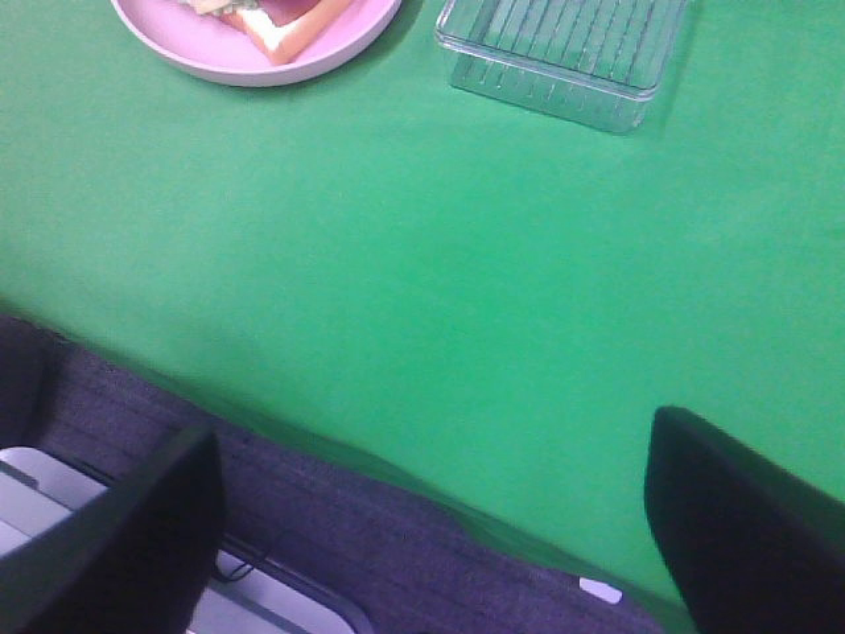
What move in the plane normal to the approach direction makes the tool tip face the sandwich @ x=281, y=25 head-on? left by 0.08 m; up by 0.08 m
How far must you still advance to be level with the sandwich @ x=281, y=25? roughly 0.35 m
